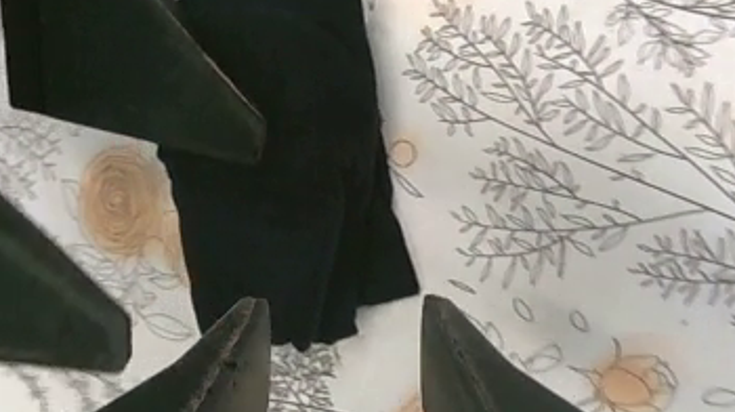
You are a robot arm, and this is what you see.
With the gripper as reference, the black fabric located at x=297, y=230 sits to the left.
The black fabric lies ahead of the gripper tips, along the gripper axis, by 6.6cm.
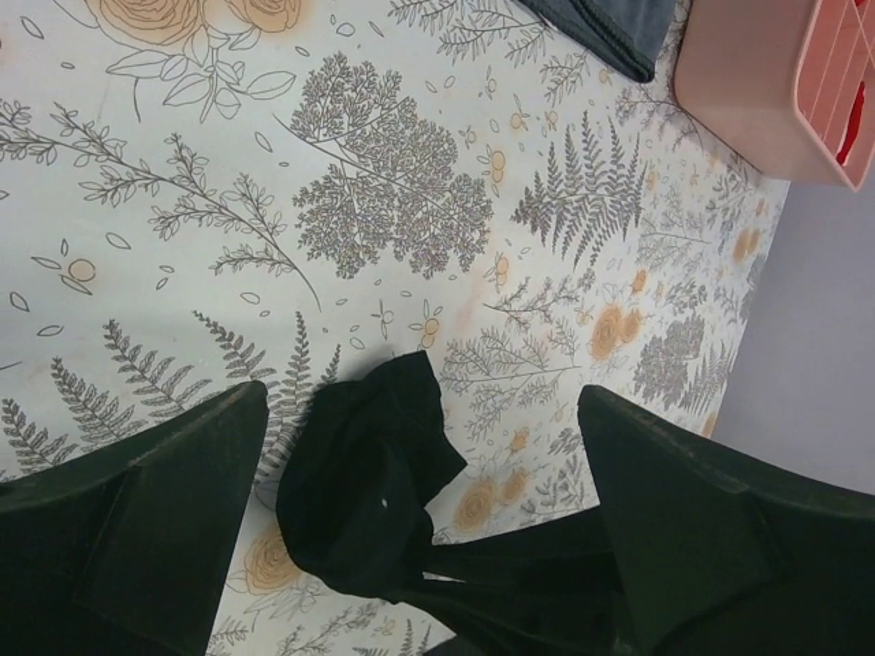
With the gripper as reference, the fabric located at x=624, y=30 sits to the right.
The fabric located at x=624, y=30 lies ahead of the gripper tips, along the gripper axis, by 25.6cm.
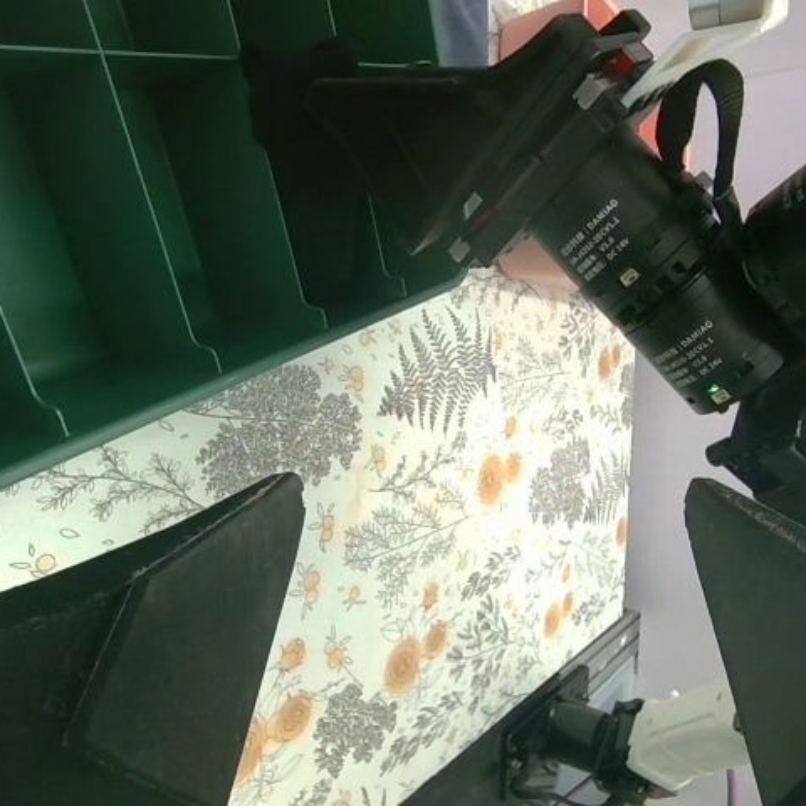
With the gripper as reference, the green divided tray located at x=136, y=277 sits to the left.
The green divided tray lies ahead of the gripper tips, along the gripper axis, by 11.7cm.
